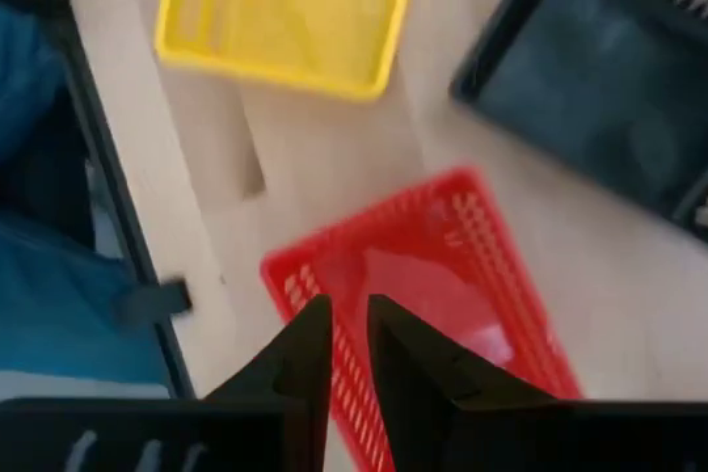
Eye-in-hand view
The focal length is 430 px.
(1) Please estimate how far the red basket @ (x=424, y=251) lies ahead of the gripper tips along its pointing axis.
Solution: Roughly 5.2 inches.
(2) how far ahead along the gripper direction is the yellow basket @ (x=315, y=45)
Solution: Roughly 6.8 inches.
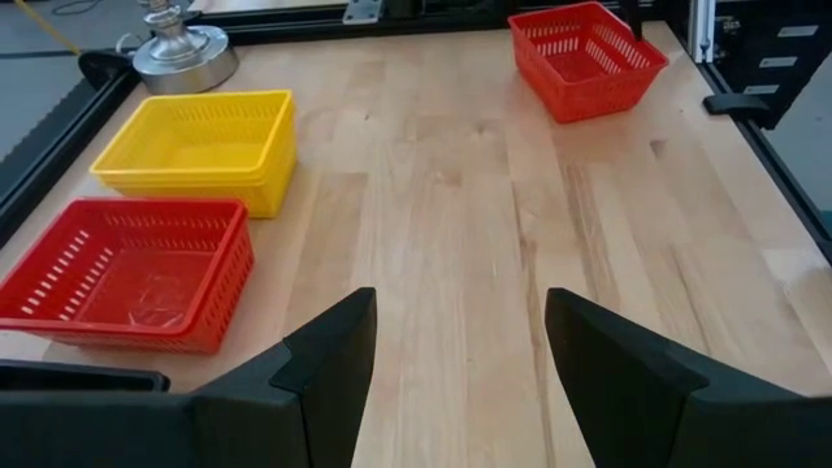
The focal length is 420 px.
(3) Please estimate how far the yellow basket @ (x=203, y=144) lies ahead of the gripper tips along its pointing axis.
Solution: Roughly 13.7 inches.
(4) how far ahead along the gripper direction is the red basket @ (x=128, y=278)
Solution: Roughly 8.7 inches.
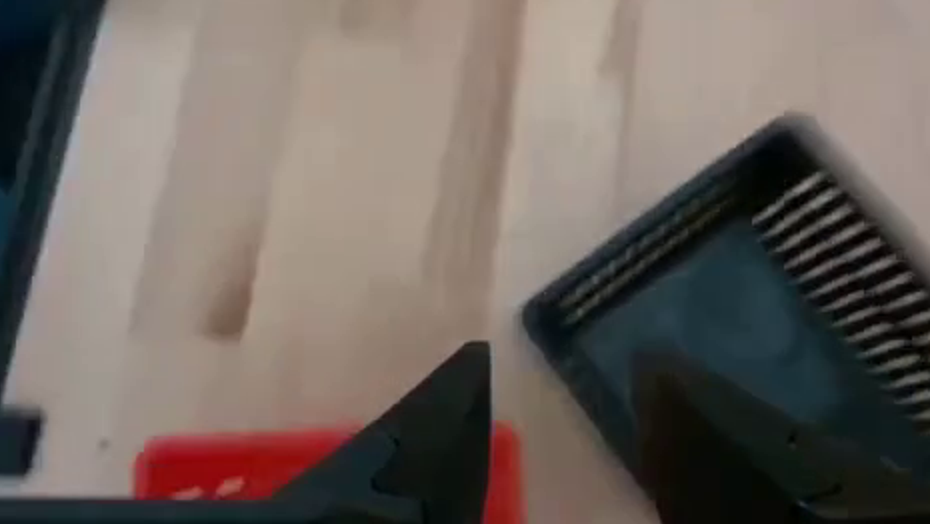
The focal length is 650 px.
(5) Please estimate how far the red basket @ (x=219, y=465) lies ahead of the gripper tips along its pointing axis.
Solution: Roughly 2.9 inches.
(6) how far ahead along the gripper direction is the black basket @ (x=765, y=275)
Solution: Roughly 5.2 inches.
